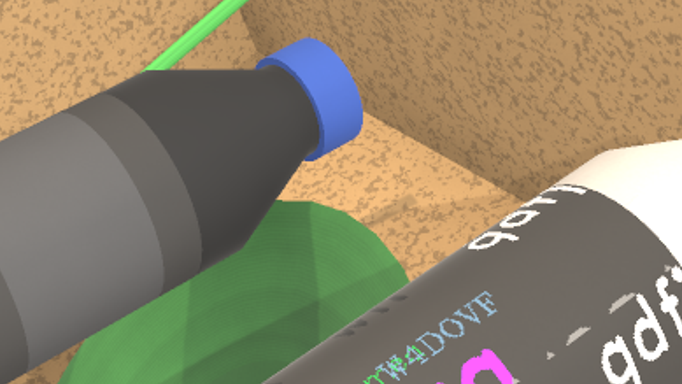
I'd like the distance from the camera to the bottle at (44, 239). Tell me briefly. It's about 35.4cm away.
Can you tell me whether the point at (495, 362) or the point at (395, 88) is closer to the camera? Tell me briefly. The point at (495, 362) is closer to the camera.
Tell me the distance from the camera to the point at (395, 234). Tell me briefly. The camera is 55.2cm from the point at (395, 234).
Distance of the point at (384, 130) from the lens? Tell me briefly. Looks like 59.3cm.
Need the closer of the point at (460, 337) and the point at (235, 291) to the camera. Tell me briefly. Should be the point at (460, 337).
